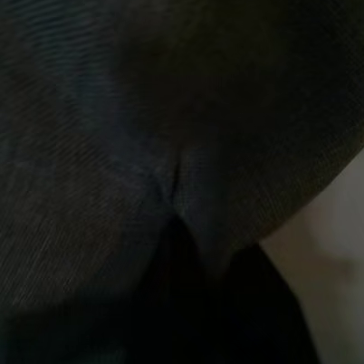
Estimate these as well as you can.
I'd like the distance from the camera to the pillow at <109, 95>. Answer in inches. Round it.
3 in.

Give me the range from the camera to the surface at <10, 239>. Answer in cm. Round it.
8 cm or so.

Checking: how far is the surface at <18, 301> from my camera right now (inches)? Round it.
It's roughly 3 in from the lens.

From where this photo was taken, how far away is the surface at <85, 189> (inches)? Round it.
It's roughly 3 in from the lens.

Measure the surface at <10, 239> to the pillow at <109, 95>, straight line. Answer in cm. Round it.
That's roughly 4 cm.

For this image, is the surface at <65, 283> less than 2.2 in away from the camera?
no

